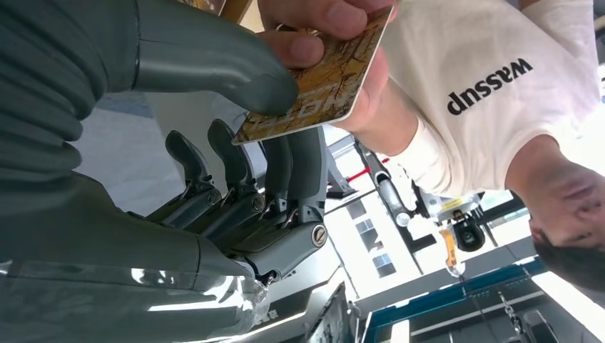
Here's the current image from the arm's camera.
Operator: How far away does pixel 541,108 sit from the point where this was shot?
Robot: 534mm.
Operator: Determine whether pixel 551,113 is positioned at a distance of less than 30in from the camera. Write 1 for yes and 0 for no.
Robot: 1
